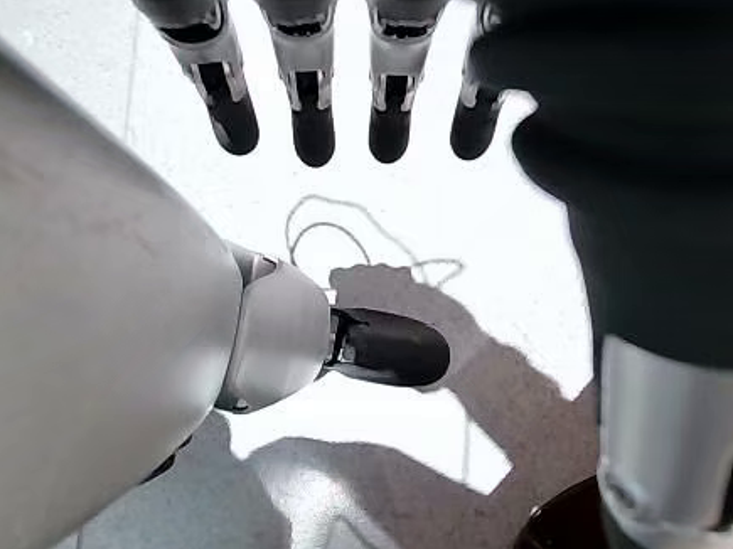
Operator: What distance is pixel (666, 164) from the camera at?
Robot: 5.8 centimeters
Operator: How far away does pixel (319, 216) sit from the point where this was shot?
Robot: 54.1 centimeters
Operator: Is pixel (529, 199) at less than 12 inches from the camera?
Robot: no
